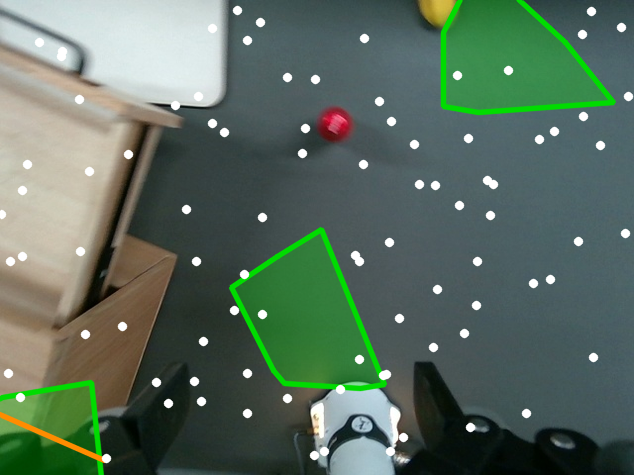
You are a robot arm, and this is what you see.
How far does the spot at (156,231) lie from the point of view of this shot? 69.8 centimeters
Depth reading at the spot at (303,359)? 76.2 centimeters
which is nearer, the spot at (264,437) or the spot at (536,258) the spot at (536,258)
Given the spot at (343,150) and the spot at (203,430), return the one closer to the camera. the spot at (343,150)
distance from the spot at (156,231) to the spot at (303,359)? 37.6 centimeters
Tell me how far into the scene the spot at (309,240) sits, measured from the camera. 70.3 centimeters
